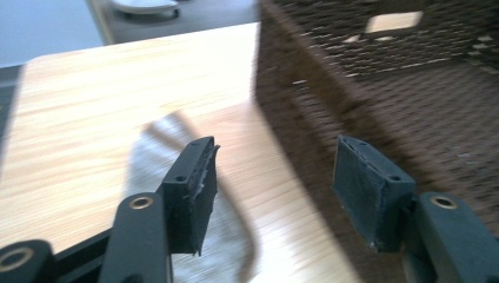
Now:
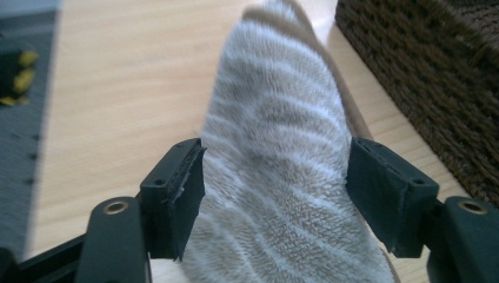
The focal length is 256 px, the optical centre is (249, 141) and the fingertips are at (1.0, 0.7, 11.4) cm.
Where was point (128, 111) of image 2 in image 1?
[68, 189]
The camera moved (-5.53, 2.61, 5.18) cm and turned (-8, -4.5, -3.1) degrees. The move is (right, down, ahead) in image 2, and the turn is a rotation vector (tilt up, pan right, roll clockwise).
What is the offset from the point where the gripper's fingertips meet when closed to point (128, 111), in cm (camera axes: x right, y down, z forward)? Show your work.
In image 1: (68, 189)
Lens distortion: small
With the camera's turn undone = (68, 189) rotated by (8, 4.5, 3.1) degrees = (98, 143)
Disparity in y = 143 - 111 = 32 px
Pixels from centre = 143 - 141 = 2 px
Depth = (focal length · move down - pixels from centre · move ahead) / disparity = (256 · 2.61 - 2 · 5.18) / 32 = (668.16 - 10.36) / 32 = 657.8 / 32 = 20.6 cm
Right of the camera = (x - centre x) · depth / focal length = (128 - 249) · 20.6 / 256 = -9.7 cm
Down from the camera = (y - centre y) · depth / focal length = (111 - 141) · 20.6 / 256 = -2.4 cm
Offset = (right, down, depth) - fingertips = (-9.7, -2.4, 20.6) - (1.0, 0.7, 11.4) = (-10.7, -3.1, 9.2) cm
Would closing now pinch that exact spot? no
